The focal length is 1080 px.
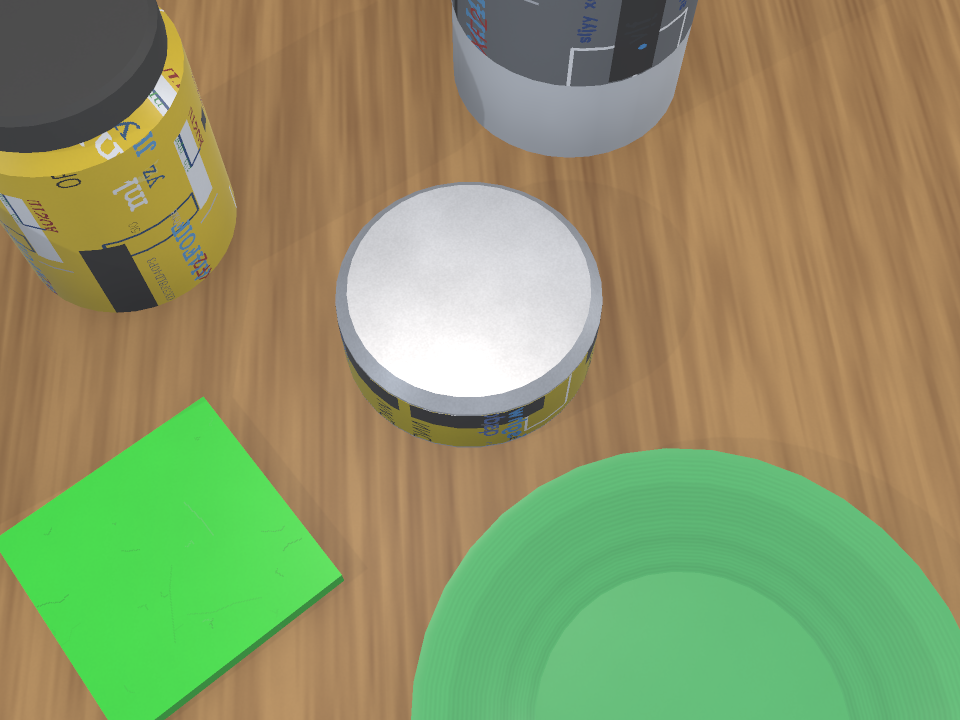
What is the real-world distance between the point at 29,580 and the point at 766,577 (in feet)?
0.733

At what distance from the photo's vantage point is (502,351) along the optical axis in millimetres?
330

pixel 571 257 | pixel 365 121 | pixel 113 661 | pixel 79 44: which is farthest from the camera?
pixel 365 121

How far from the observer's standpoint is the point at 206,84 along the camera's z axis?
42.0 centimetres

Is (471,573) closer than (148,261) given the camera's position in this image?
Yes

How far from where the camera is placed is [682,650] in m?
0.322

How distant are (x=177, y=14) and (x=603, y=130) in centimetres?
18.1

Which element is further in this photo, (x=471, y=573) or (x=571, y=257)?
(x=571, y=257)

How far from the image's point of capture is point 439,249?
13.64 inches

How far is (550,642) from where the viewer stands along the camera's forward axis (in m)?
0.322

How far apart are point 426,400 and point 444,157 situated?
0.390 ft

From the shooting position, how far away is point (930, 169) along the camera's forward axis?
0.404 m

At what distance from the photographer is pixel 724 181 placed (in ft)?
1.316

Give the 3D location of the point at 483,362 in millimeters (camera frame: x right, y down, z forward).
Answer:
(1, 1, 329)

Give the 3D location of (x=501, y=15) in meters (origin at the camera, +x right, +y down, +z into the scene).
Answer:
(0.007, -0.112, 0.352)

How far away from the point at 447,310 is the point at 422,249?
24 mm

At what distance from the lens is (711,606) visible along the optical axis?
327 mm
